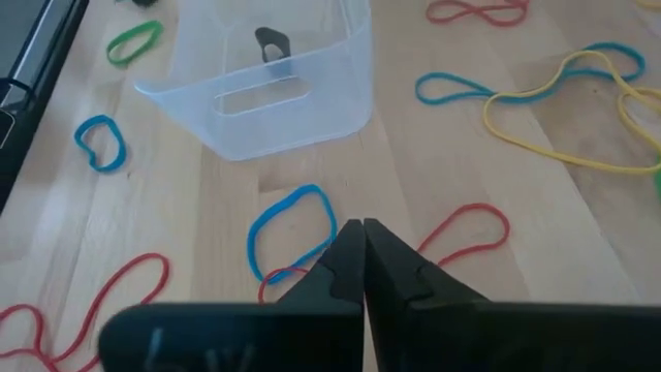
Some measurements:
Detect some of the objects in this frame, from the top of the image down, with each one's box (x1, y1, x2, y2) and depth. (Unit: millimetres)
1. clear plastic bin: [135, 0, 373, 160], 177 mm
2. green rubber band: [106, 21, 164, 67], 367 mm
3. black plastic part: [255, 27, 291, 63], 284 mm
4. blue rubber band: [73, 115, 127, 173], 304 mm
5. red rubber band: [417, 203, 511, 267], 184 mm

